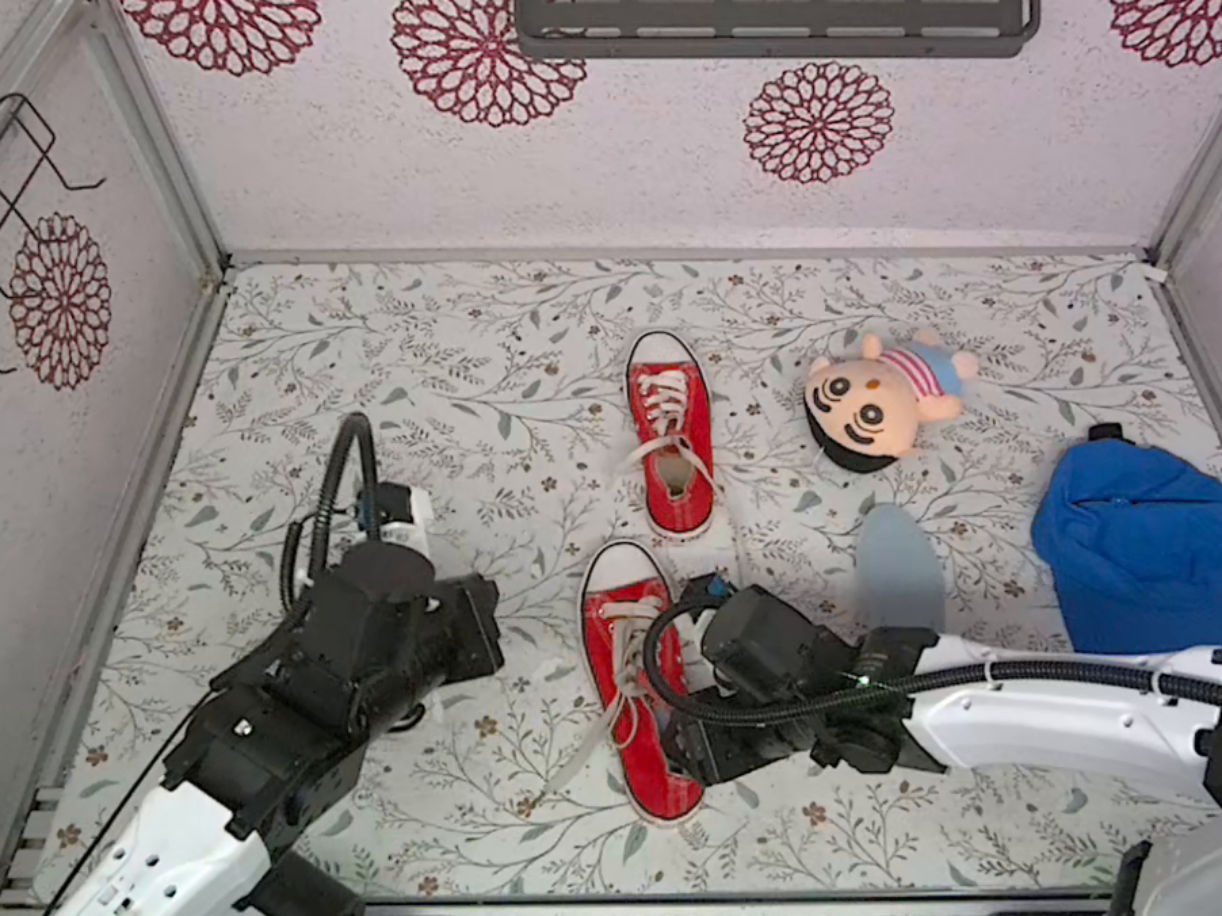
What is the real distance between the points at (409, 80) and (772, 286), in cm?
47.8
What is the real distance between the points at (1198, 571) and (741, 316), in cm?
53.0
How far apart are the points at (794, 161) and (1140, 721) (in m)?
0.813
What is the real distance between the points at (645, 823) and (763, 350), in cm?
52.7
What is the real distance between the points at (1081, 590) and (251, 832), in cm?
74.4
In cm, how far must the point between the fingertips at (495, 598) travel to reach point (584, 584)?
14.4
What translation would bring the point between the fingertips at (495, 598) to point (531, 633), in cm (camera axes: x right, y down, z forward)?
1.3, 6.6, 13.7
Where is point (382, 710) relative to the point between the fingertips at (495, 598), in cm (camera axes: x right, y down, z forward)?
-4.0, 2.3, -18.6
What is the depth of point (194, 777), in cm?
52.7
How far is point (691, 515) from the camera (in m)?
0.953
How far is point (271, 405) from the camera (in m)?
1.103
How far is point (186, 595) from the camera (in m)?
0.960
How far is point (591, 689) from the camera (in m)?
0.881
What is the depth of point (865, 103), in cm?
112.8
